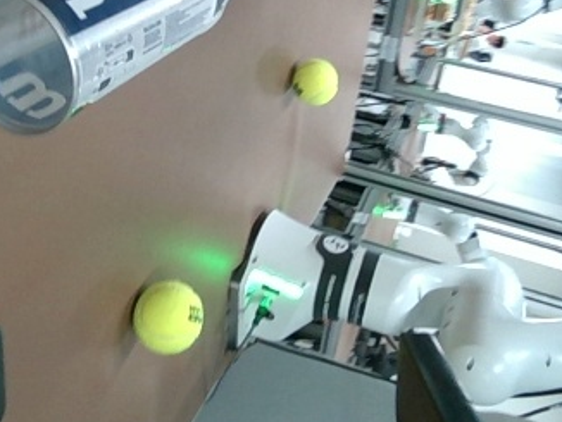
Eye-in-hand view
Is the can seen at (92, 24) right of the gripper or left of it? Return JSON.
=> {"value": "left"}
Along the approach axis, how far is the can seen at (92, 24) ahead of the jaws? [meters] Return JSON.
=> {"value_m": 0.182}
